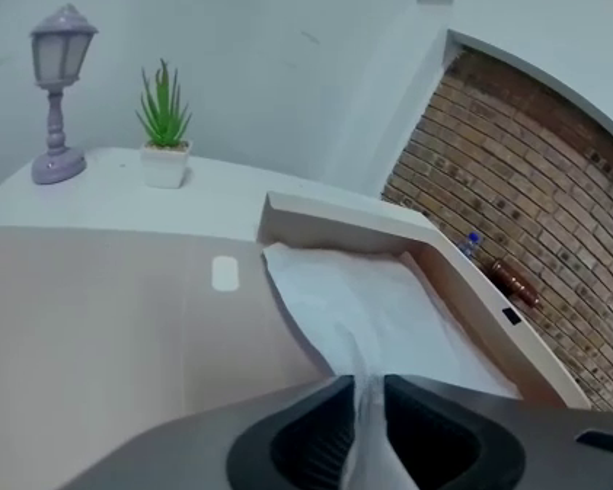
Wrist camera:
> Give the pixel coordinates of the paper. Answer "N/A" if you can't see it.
x=369, y=307
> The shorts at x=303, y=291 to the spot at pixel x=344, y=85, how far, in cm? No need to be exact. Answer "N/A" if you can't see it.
N/A
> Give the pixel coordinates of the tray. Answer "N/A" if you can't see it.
x=337, y=214
